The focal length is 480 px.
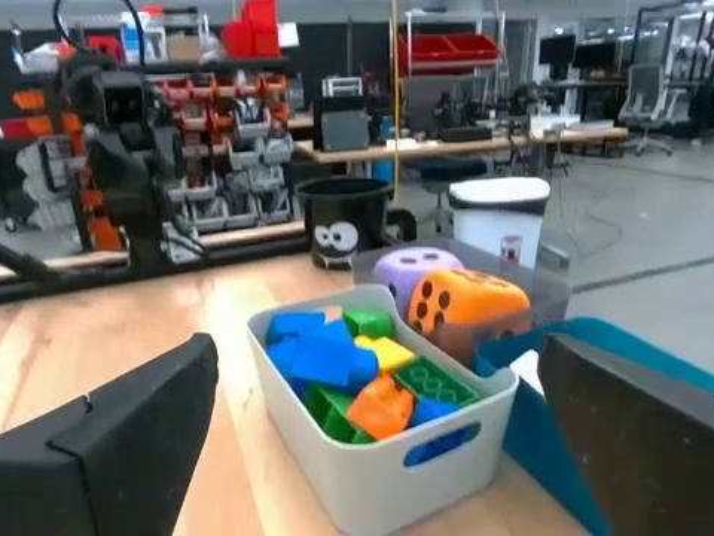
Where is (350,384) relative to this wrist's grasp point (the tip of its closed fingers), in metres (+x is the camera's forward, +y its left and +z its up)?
(0.204, 0.010, -0.057)

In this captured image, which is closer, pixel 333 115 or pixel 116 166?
pixel 116 166

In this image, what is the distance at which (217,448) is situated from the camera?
1.220 ft

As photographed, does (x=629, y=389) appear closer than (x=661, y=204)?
Yes

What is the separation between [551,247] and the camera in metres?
3.130

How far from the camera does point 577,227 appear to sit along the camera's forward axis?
3602 millimetres

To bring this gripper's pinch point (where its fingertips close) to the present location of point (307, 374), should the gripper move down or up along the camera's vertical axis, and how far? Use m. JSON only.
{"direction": "down", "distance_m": 0.052}

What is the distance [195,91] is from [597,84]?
15.963ft

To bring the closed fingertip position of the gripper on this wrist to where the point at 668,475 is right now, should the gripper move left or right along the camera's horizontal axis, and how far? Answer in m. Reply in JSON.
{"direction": "right", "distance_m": 0.041}

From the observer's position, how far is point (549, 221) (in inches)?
148.99

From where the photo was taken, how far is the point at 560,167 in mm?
5316

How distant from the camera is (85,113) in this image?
20.89 inches

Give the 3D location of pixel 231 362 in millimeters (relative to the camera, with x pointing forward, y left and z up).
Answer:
(489, 131, -97)

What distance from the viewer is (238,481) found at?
0.341 metres

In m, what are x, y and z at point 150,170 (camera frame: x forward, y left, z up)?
(0.522, 0.230, 0.109)

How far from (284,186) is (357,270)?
1964 millimetres

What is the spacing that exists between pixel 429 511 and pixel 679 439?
26.5 centimetres

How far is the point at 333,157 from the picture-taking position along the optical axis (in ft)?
7.613

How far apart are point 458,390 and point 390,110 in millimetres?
2577

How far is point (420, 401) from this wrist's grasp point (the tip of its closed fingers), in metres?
0.200

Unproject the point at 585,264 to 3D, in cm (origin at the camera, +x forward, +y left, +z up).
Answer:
(293.9, -135.8, 2.3)

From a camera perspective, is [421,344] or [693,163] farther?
[693,163]

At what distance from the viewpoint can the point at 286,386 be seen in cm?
30.9

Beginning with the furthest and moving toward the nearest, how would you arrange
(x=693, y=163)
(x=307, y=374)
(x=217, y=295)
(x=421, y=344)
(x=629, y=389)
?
(x=693, y=163) > (x=217, y=295) > (x=421, y=344) > (x=307, y=374) > (x=629, y=389)

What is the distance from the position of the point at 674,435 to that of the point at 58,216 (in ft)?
10.036

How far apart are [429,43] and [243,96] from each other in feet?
7.763

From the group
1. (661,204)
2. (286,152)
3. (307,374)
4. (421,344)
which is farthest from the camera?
(661,204)
